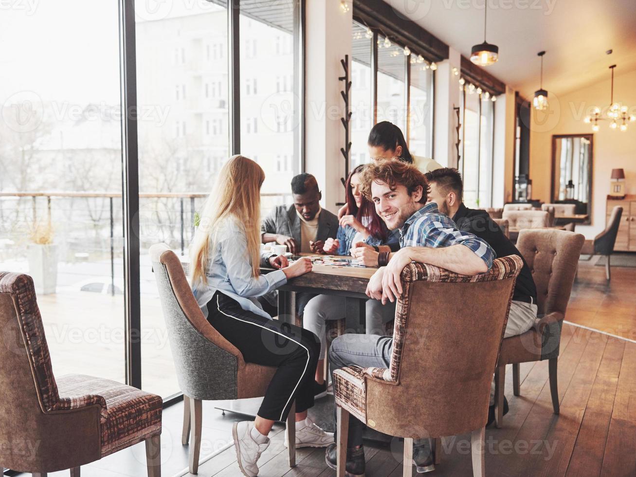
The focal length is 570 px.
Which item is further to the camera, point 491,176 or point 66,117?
point 491,176

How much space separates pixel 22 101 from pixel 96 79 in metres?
0.42

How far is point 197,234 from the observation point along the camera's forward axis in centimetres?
240

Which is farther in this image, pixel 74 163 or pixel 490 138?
pixel 490 138

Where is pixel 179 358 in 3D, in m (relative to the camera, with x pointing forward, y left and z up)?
(2.27, 0.55, -0.48)

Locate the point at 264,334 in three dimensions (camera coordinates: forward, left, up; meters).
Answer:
(2.27, 0.21, -0.38)

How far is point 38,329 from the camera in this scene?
1.56m

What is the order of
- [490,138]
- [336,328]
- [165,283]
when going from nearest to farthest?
[165,283], [336,328], [490,138]

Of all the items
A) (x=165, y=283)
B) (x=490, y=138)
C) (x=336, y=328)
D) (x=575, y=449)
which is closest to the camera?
(x=165, y=283)

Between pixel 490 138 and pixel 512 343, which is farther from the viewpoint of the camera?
pixel 490 138

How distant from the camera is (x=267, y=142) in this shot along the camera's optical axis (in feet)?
14.7

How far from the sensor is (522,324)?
2764 mm

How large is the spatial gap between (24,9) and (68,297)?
1.53m

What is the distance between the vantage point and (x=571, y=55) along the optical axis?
29.6ft

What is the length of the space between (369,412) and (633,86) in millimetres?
12027

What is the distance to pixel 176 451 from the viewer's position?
260cm

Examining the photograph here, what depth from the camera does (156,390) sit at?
329 centimetres

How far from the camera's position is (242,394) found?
2.26 m

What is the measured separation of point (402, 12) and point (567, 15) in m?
2.28

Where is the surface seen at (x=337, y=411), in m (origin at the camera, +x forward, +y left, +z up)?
(2.16, -0.07, -0.65)

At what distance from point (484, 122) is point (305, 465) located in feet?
30.4

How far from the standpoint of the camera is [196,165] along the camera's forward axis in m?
3.82

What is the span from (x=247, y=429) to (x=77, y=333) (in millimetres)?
1534
